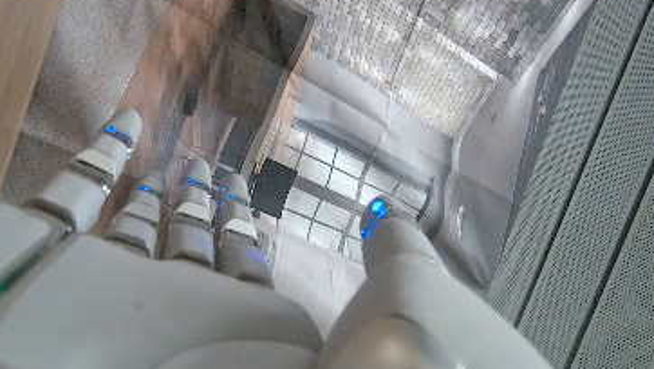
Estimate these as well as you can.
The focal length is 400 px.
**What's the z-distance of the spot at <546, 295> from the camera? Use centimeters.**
153.1 centimeters.

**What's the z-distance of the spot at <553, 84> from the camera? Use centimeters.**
82.0 centimeters.

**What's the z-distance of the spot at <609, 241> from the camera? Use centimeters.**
142.4 centimeters.

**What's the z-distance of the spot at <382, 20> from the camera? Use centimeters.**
64.5 centimeters.

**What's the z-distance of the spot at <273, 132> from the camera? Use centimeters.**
60.1 centimeters.

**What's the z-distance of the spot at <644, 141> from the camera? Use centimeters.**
142.4 centimeters.

